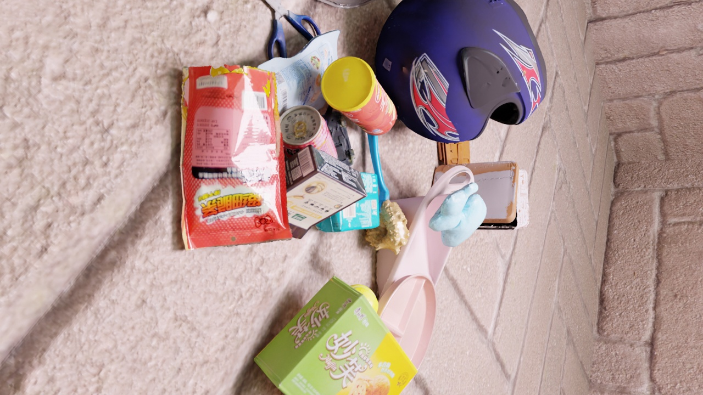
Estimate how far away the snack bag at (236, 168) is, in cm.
58.4
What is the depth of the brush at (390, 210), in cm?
85.7
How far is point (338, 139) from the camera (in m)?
0.758
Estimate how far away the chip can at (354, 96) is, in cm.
74.8
